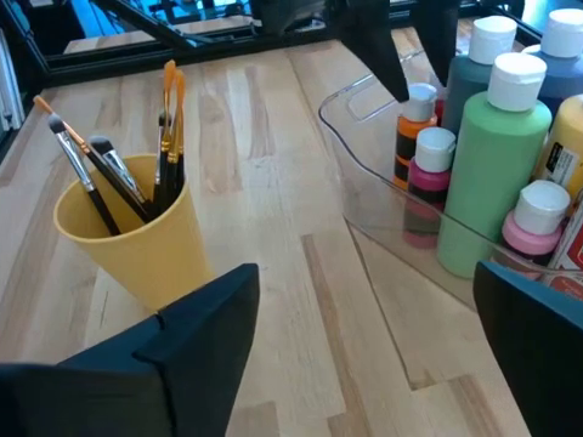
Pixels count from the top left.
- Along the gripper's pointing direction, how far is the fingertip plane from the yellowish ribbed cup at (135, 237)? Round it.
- 0.11 m
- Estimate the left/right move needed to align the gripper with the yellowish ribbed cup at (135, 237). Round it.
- 0.13 m to the left
